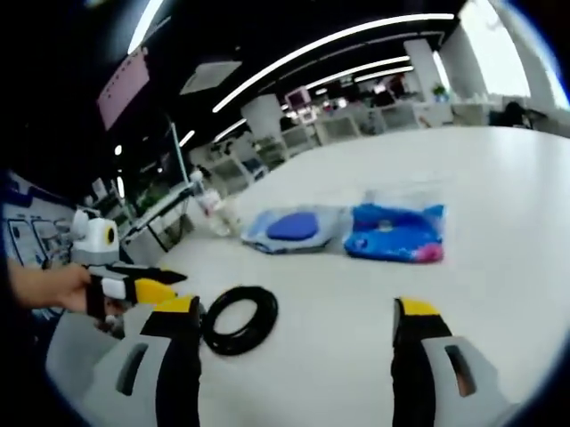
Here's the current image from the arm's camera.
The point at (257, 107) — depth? It's 468.6cm away.
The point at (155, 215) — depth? It's 50.1cm away.
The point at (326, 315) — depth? It's 17.8cm away.
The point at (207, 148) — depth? It's 489.5cm away.
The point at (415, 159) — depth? It's 42.0cm away.
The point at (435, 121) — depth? It's 201.3cm away.
